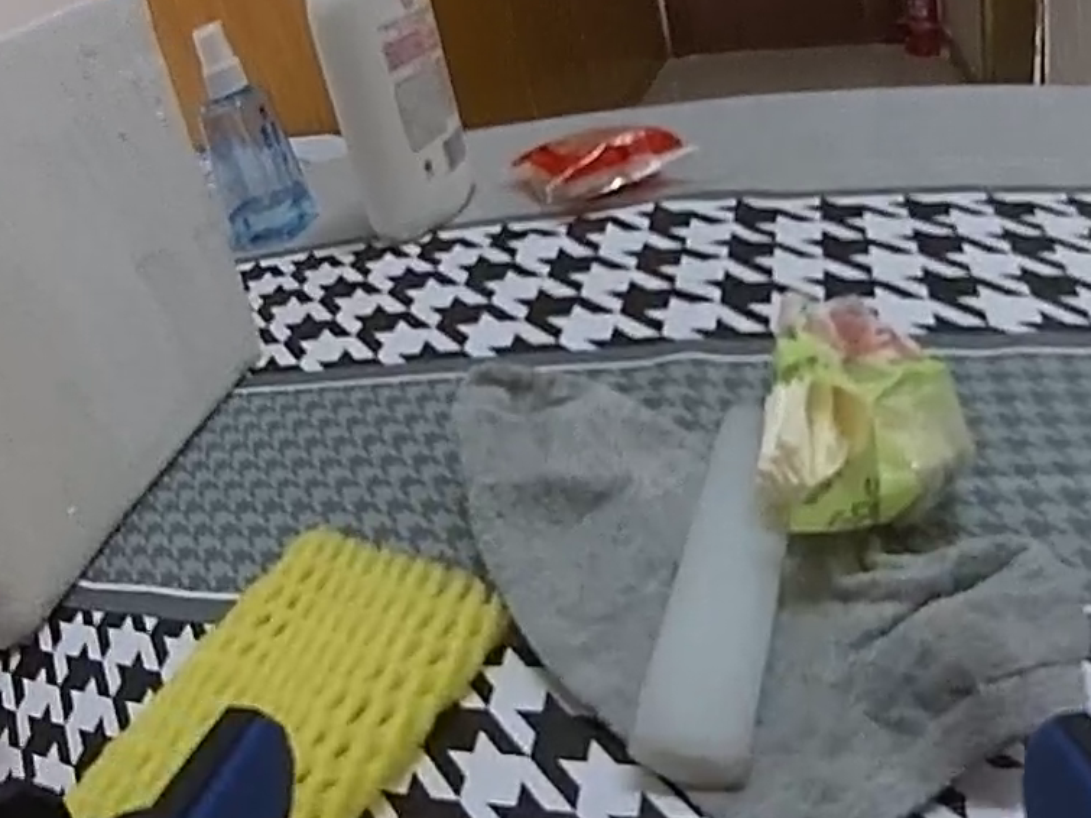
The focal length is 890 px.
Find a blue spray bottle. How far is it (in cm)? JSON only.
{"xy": [246, 156], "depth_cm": 41.8}
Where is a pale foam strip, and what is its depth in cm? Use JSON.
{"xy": [713, 604], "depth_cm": 17.8}
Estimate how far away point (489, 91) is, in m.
1.811
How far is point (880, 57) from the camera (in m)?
3.259
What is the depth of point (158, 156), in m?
0.264
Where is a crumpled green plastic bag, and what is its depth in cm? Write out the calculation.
Pixel: (859, 434)
Opposite edges: (763, 419), (966, 419)
Size in pixels = 966 - 763 = 203 px
Actual size: about 4.5 cm
Depth = focal length * actual size / size in pixels = 890 * 4.5 / 203 = 19.7 cm
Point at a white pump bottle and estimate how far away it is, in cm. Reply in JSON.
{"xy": [382, 87], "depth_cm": 35.5}
